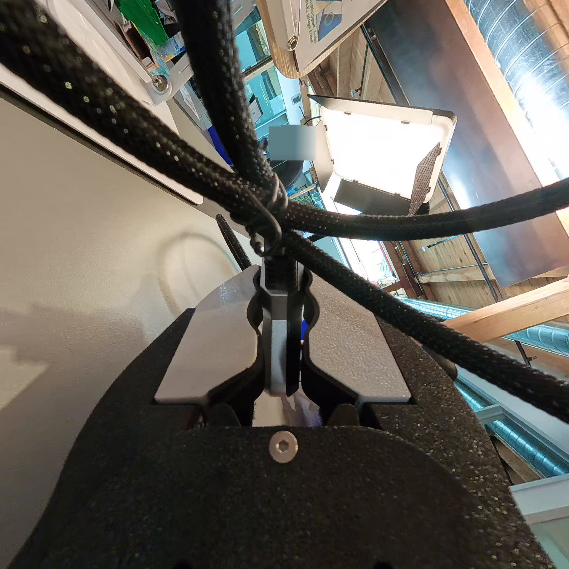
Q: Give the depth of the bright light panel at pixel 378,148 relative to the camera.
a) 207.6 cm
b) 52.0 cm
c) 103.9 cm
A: b) 52.0 cm
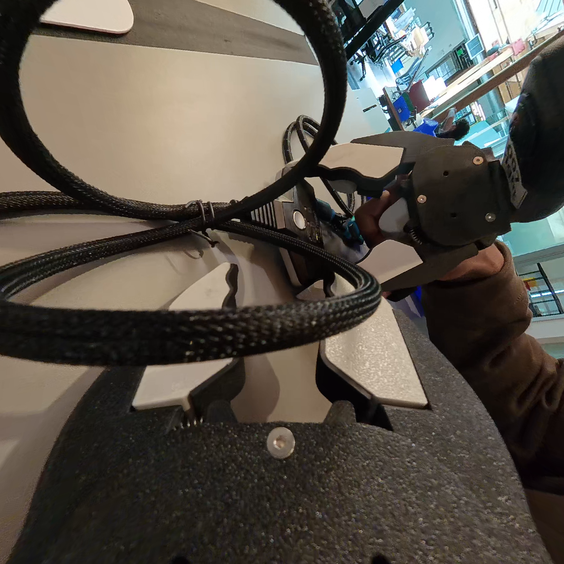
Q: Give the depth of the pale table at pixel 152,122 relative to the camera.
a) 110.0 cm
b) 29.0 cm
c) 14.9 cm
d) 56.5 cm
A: c) 14.9 cm
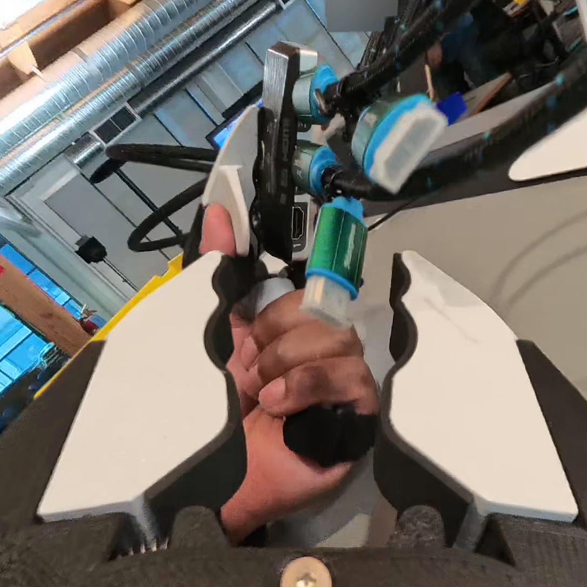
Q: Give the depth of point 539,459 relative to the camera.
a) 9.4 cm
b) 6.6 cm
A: b) 6.6 cm
